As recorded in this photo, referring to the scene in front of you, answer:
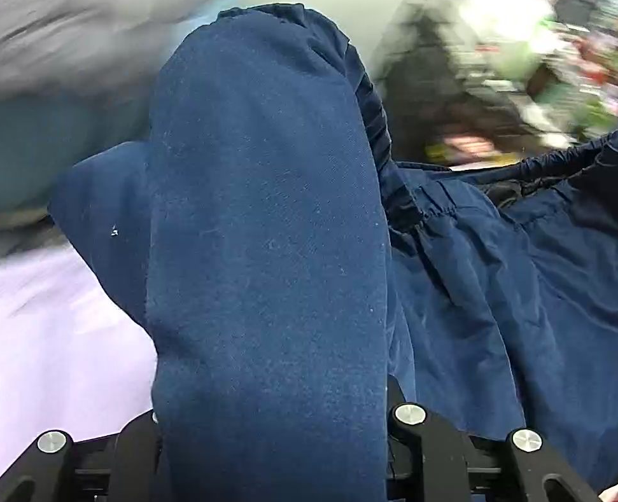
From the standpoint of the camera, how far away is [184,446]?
66 millimetres

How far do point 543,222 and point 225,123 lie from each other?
0.866ft

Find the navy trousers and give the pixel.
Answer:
(534,294)

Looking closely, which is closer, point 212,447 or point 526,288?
point 212,447

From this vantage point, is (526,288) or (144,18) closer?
(526,288)

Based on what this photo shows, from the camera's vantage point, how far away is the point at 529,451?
68 millimetres

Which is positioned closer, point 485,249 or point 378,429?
point 378,429

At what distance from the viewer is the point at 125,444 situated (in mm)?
70

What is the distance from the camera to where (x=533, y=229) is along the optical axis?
0.866 feet

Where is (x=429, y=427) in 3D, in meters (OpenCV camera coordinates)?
(0.028, 0.041, 0.081)

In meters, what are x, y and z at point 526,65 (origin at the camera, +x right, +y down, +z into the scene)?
(0.517, -0.430, 0.746)

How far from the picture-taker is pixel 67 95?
54.2cm

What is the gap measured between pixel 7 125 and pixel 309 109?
31.09 inches

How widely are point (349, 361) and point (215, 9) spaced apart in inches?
36.08

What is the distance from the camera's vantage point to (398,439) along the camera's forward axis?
8.2 centimetres

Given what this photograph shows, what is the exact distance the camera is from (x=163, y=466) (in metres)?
0.066

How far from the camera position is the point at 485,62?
73.7cm

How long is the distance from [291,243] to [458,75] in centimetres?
75.2
